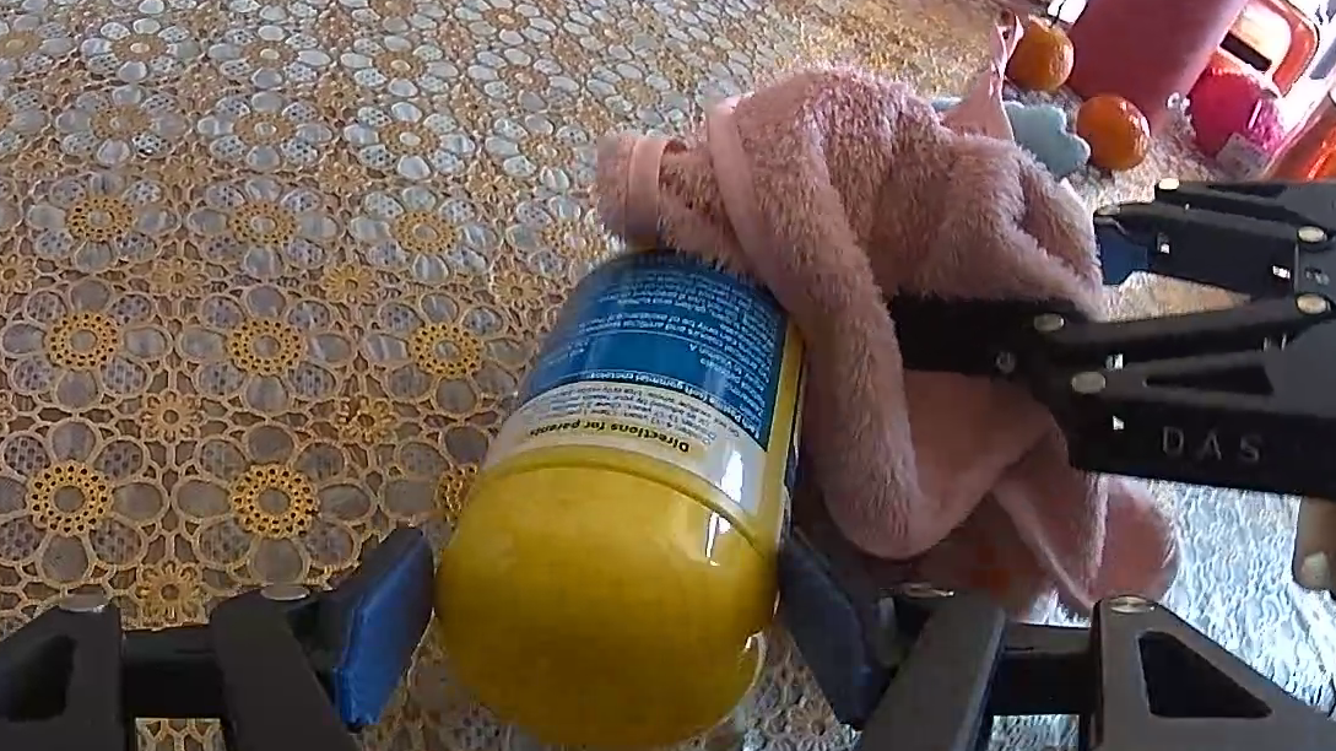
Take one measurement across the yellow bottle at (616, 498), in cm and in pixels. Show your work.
Physical span ≈ 4.8 cm
Endpoints: (493, 446), (774, 565)
Apparent span = sqrt((774 - 493)^2 + (565 - 446)^2) = 305 px
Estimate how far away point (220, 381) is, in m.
0.214
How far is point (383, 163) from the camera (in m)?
0.287
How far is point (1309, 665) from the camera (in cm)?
27.1
